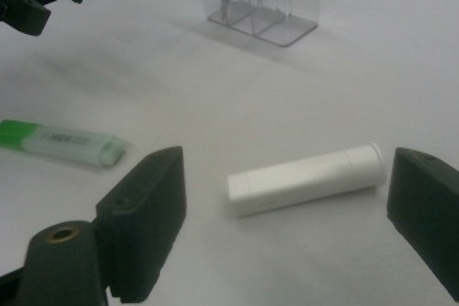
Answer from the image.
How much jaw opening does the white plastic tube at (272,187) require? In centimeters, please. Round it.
It measures about 2 cm.

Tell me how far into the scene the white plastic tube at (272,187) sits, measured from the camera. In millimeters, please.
Depth: 172 mm.

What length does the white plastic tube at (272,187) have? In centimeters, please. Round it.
9 cm.

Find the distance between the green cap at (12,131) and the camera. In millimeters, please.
Roughly 244 mm from the viewpoint.

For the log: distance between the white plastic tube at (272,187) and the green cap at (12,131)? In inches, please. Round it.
That's roughly 9 in.

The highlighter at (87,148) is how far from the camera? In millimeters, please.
Its depth is about 221 mm.

